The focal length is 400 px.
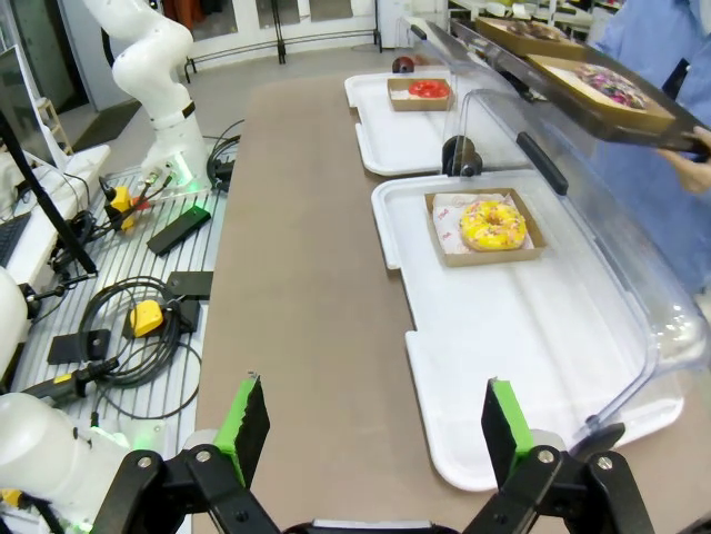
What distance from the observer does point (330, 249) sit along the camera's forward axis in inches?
22.12

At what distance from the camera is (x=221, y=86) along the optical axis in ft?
11.111

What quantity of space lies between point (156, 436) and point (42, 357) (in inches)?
13.66

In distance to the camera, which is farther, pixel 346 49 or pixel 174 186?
pixel 346 49

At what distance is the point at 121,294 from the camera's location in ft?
2.357

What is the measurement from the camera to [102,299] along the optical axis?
2.235ft

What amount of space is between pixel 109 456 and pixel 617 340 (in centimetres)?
65.0

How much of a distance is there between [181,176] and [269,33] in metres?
3.693

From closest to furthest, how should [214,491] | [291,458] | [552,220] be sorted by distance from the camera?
[214,491]
[291,458]
[552,220]

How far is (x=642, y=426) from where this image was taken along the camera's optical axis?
1.074ft

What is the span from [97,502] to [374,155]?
0.682 metres

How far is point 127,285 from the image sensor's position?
0.701 metres

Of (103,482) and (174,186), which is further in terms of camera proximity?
(174,186)

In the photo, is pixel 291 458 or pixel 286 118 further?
pixel 286 118

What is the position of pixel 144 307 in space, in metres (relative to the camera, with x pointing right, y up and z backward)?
(-0.380, -0.056, -0.654)

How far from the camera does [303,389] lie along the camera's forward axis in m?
0.421

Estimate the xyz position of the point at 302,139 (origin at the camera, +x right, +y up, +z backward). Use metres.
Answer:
(-0.109, 0.277, -0.783)

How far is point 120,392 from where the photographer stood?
0.579 metres

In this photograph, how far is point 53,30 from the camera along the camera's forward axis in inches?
117.91

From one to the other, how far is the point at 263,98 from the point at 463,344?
0.828 metres

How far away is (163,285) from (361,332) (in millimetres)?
437

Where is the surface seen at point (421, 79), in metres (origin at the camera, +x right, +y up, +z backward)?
(0.155, 0.470, -0.878)

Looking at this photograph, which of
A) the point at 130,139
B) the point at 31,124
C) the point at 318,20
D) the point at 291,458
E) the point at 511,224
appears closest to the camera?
the point at 291,458
